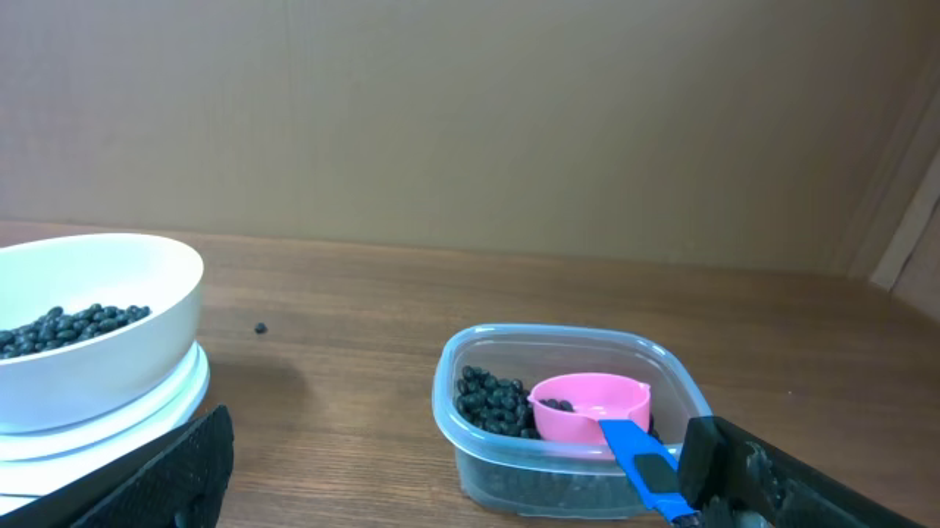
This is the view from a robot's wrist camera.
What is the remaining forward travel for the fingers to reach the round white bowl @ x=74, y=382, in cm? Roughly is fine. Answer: 13 cm
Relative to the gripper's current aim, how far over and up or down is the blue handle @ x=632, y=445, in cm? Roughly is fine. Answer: Right 8 cm, down 11 cm
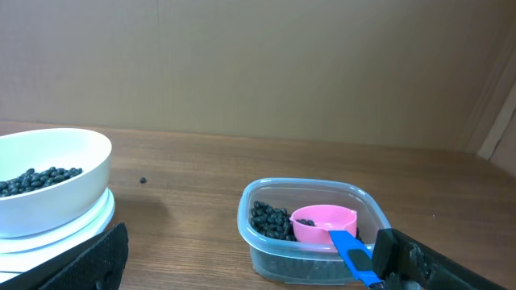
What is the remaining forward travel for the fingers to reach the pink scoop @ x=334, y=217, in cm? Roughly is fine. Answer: 19 cm
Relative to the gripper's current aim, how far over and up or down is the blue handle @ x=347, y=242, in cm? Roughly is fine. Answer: Right 8 cm, down 11 cm
